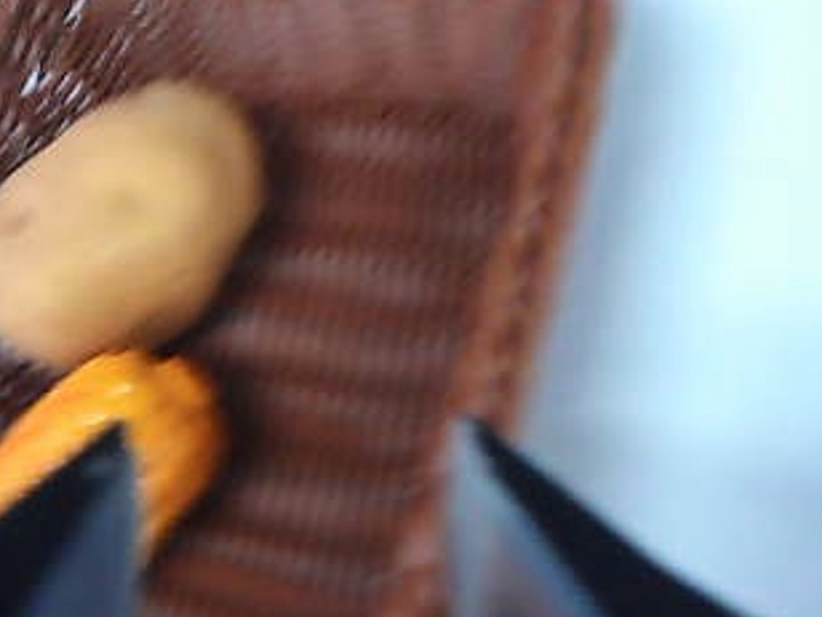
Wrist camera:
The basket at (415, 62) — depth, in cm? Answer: 35.5 cm
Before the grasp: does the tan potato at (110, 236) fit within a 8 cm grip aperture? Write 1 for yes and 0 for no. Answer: 1
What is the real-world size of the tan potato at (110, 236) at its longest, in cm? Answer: 8.7 cm
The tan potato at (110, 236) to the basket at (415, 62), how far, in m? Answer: 0.106 m
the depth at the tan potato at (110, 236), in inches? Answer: 12.3 in
